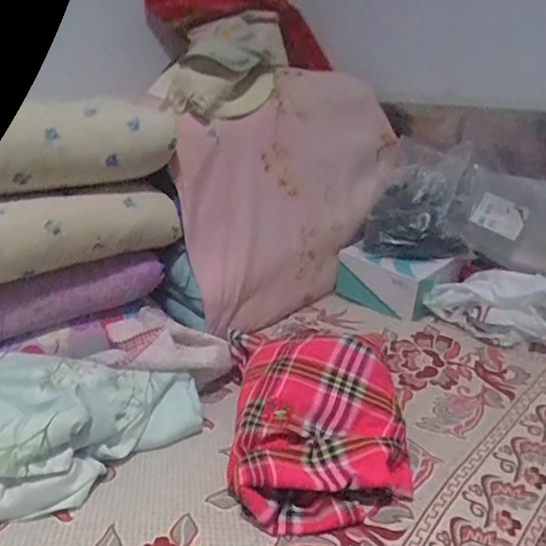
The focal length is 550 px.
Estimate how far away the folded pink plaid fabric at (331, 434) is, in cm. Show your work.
Edges: (319, 334), (319, 533)
Actual span ≈ 31.6 cm
Span in pixels = 533 - 334 = 199 px
Distance = focal length · actual span / span in pixels = 550 · 31.6 / 199 = 87.3 cm
